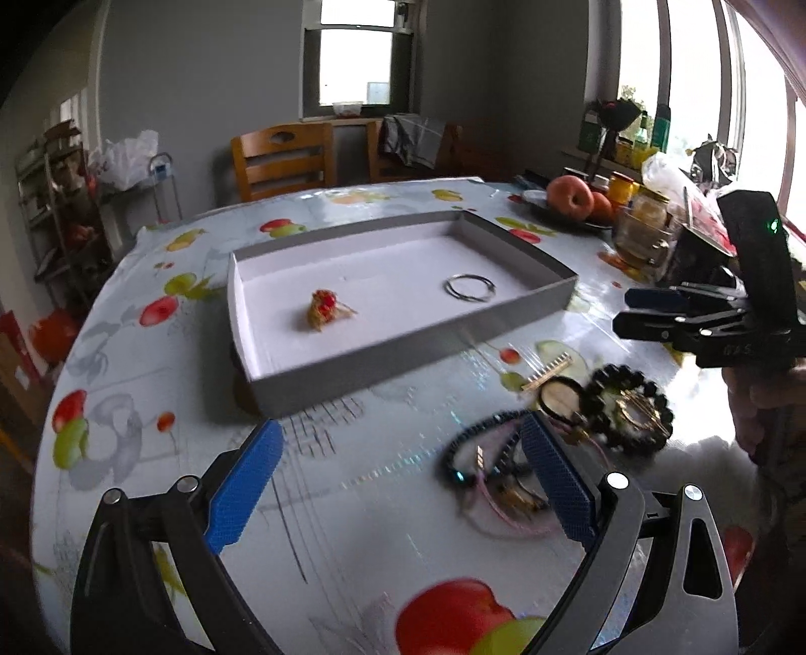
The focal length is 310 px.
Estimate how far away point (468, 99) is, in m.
1.179
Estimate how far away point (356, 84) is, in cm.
107.8
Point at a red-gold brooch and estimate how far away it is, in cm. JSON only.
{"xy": [325, 308], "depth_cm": 23.8}
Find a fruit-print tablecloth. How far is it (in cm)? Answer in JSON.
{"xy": [151, 403], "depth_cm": 17.1}
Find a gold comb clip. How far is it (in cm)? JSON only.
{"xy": [545, 375], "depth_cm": 21.4}
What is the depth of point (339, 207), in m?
0.493
